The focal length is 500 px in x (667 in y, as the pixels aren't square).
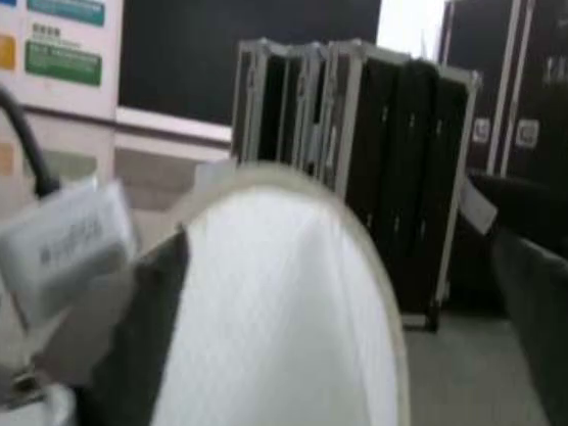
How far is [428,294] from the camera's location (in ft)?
5.69

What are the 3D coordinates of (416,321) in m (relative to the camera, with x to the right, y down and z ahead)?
(0.482, 0.296, 1.736)

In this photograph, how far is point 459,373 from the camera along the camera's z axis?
1.48 metres

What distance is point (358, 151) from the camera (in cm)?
160.5

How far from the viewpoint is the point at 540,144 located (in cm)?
253.9

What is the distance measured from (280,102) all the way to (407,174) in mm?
642

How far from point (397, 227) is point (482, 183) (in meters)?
0.43

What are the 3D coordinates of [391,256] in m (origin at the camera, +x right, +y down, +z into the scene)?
(0.379, 0.117, 1.693)

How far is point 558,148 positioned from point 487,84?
2.153 ft

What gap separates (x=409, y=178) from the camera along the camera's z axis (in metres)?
1.66

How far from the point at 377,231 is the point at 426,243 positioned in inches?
7.29

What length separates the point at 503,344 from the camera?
177.3 cm

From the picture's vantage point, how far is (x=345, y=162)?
159.8 cm

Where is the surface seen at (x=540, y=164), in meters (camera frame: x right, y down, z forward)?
(1.355, -0.189, 2.526)

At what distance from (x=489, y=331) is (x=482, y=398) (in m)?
0.59

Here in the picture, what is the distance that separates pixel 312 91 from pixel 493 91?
62.18 inches

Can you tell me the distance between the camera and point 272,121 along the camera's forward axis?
6.784 ft

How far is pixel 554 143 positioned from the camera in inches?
96.66
